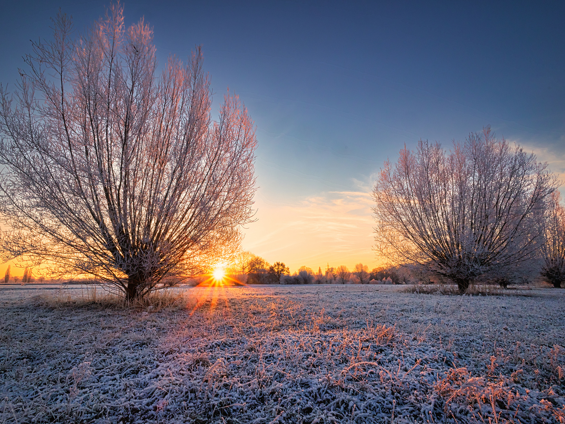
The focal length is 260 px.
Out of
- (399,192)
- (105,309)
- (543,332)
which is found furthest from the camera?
(399,192)

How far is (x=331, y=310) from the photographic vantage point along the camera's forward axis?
18.8 ft

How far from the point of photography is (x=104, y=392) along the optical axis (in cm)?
247

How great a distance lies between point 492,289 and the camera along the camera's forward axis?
39.1 ft

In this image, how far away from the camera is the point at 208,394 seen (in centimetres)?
238

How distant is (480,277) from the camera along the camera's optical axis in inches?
471

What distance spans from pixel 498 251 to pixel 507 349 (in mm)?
9131

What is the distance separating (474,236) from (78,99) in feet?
43.5

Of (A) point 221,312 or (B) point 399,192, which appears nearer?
(A) point 221,312

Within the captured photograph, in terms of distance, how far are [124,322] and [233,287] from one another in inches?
445

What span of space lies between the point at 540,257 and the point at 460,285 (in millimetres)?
5524

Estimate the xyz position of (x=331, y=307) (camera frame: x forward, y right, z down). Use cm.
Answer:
(610, 116, 227)

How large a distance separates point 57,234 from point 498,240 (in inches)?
567

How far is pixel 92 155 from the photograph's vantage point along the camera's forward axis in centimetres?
518

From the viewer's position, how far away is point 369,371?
105 inches

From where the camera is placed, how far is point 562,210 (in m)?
19.1

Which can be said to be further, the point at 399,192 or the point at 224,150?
the point at 399,192

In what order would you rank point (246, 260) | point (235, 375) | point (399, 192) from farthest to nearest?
point (399, 192), point (246, 260), point (235, 375)

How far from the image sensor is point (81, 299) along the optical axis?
6.47 m

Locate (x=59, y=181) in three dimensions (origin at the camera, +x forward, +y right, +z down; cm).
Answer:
(490, -425, -57)

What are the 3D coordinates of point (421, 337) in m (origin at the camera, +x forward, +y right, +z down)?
(3.62, 1.95, 1.76)

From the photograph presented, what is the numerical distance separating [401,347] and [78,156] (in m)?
6.48

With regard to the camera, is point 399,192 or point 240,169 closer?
point 240,169
